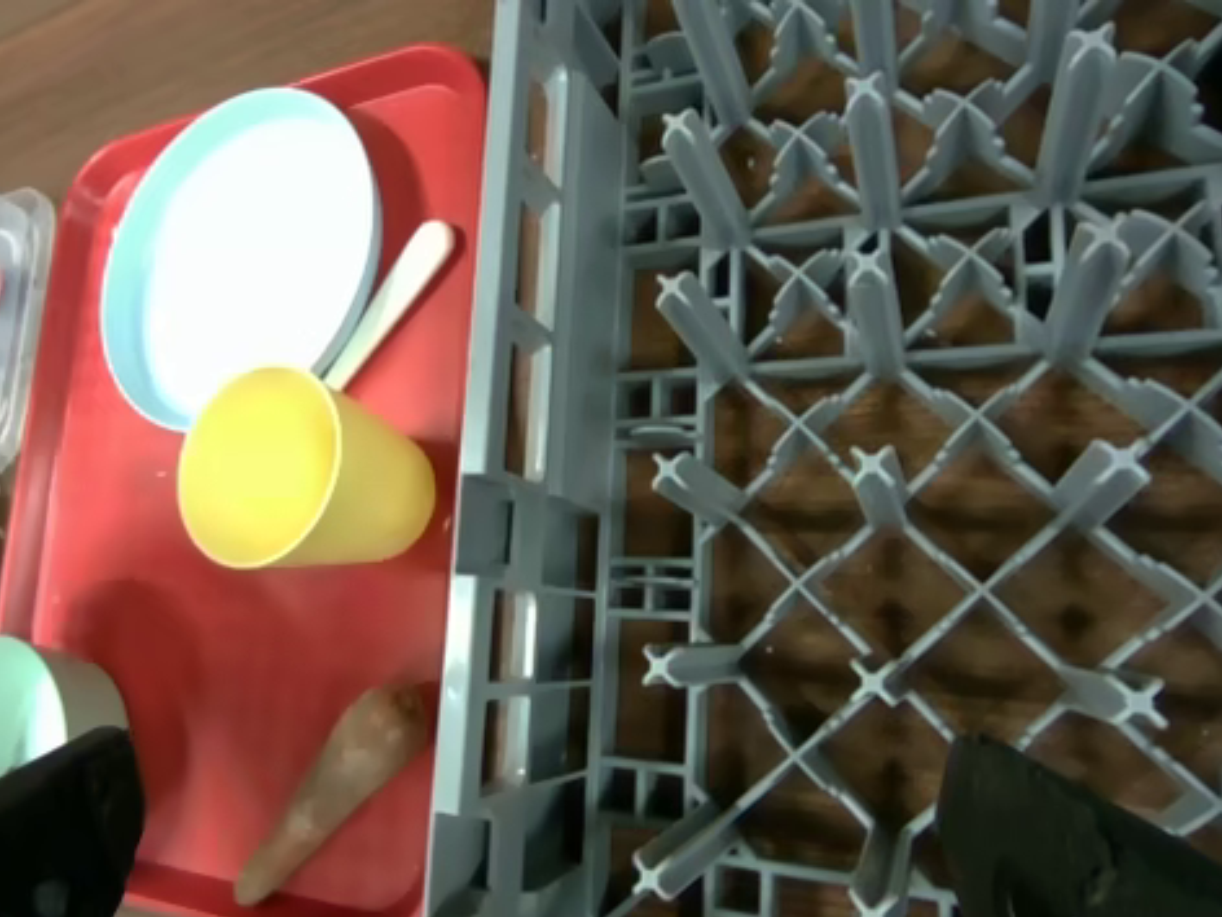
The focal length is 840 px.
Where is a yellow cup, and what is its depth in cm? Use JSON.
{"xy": [304, 477], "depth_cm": 34.6}
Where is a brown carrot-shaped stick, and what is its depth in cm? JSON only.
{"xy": [379, 736], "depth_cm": 32.2}
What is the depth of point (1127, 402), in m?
0.251
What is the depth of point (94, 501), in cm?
46.3
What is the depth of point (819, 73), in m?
0.318
